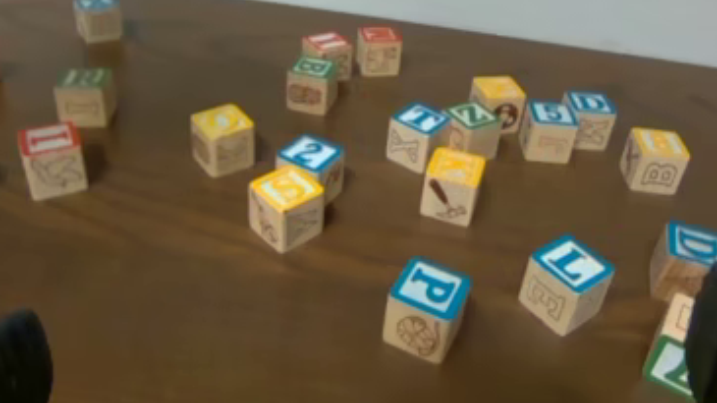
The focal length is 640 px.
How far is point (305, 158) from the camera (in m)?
0.364
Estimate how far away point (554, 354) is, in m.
0.302
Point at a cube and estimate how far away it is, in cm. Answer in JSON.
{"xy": [570, 276], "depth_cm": 30.1}
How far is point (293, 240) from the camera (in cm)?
34.2
